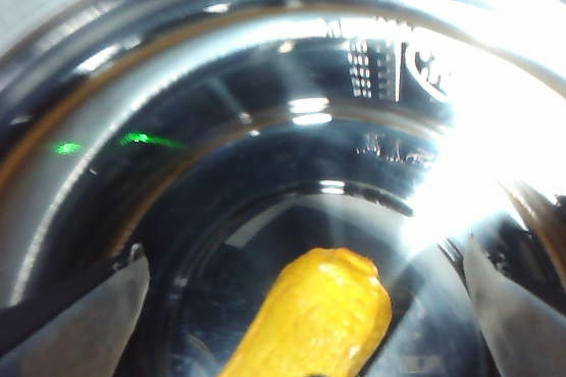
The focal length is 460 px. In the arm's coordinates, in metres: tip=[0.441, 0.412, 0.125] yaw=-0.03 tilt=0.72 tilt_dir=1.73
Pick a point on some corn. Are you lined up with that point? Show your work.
Corn: at (312, 329)
Spot straight below the gripper: (314, 263)
Offset right in the image ≈ -0.001 m
Offset up in the image ≈ -0.019 m
Image right, in the arm's axes = (cos(yaw), sin(yaw)) = (cos(-0.03), sin(-0.03)) = (1.000, -0.030)
Image up, in the arm's axes = (-sin(yaw), cos(yaw)) = (0.030, 1.000)
Move = offset right × image right + offset up × image up = -0.001 × (1.000, -0.030) + (-0.019) × (0.030, 1.000) = (-0.002, -0.019) m
Goal = tip + move = (0.441, 0.412) + (-0.002, -0.019) = (0.439, 0.393) m
Length of the move = √((-0.002)² + (-0.019)²) = 0.019 m
Lined up (within 0.02 m)? 0.019 < 0.02, so yes
